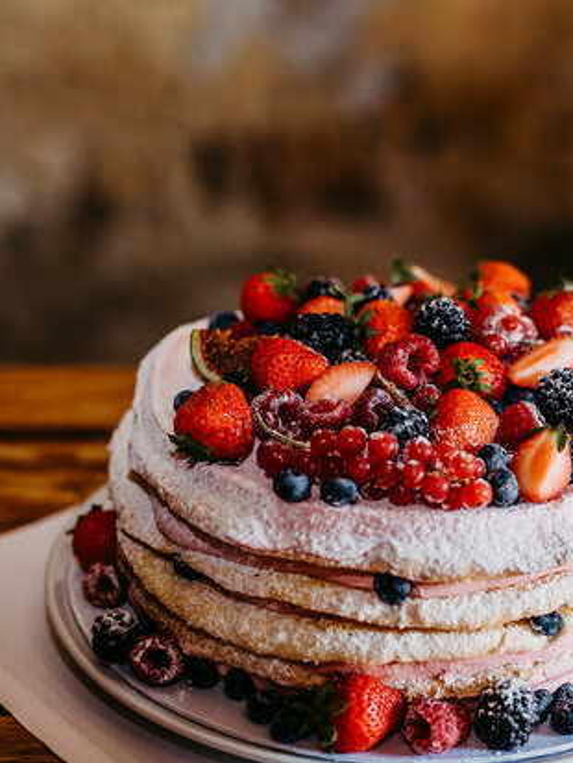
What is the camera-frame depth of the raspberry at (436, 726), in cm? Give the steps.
Edge pixels: (403, 726), (470, 726)
Actual span across the line of sight ≈ 2.4 cm
Apparent span = 470 − 403 = 67 px
Focal length ≈ 1830 px
Distance = focal length × actual span ÷ apparent span = 1830 × 2.4 ÷ 67 = 65.6 cm
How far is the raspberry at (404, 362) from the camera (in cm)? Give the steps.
Edge pixels: (382, 375), (435, 345)
Actual span across the line of sight ≈ 2.5 cm
Apparent span = √((435 − 382)² + (375 − 345)²) = 61 px
Distance = focal length × actual span ÷ apparent span = 1830 × 2.5 ÷ 61 = 75.0 cm
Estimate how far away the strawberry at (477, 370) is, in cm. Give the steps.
Edge pixels: (440, 370), (505, 370)
Actual span across the line of sight ≈ 2.7 cm
Apparent span = 505 − 440 = 65 px
Distance = focal length × actual span ÷ apparent span = 1830 × 2.7 ÷ 65 = 76.0 cm
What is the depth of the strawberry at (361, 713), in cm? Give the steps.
Edge pixels: (358, 673), (358, 753)
Actual span across the line of sight ≈ 2.9 cm
Apparent span = 753 − 673 = 80 px
Distance = focal length × actual span ÷ apparent span = 1830 × 2.9 ÷ 80 = 66.3 cm
